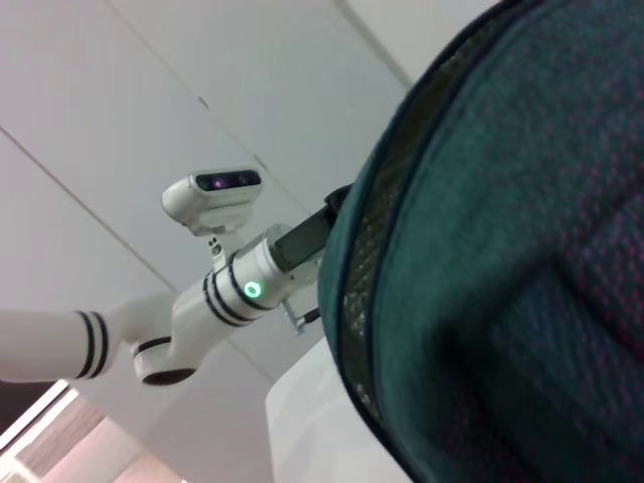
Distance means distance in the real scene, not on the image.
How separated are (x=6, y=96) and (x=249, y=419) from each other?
2.978ft

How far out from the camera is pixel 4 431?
4690 millimetres

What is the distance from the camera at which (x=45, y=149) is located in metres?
1.32

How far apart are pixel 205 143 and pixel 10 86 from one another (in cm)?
41.4

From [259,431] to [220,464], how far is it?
0.13 m

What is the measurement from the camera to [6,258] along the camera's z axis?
1382 millimetres

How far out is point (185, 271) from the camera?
139.7cm

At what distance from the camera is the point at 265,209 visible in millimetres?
1362

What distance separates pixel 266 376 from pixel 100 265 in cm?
46.5

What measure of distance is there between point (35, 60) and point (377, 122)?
0.72 m

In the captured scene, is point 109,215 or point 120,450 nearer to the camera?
point 109,215

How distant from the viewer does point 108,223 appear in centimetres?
136.8

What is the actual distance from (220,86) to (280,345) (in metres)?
0.61

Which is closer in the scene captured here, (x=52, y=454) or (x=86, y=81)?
(x=86, y=81)

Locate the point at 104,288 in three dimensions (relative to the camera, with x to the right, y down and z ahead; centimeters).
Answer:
(-51.4, 10.2, 140.3)

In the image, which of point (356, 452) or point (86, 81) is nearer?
point (356, 452)

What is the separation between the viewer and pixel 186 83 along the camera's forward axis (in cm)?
128.2

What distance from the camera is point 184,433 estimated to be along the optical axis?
150.9 centimetres

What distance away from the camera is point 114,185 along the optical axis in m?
1.34

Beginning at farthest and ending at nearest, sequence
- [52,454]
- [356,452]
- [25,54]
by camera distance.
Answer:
1. [52,454]
2. [25,54]
3. [356,452]

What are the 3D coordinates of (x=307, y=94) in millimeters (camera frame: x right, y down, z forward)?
(-45, -318, 1293)

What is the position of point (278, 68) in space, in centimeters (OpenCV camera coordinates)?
(-10.6, -36.5, 127.6)

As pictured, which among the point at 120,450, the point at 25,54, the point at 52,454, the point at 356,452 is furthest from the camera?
the point at 52,454
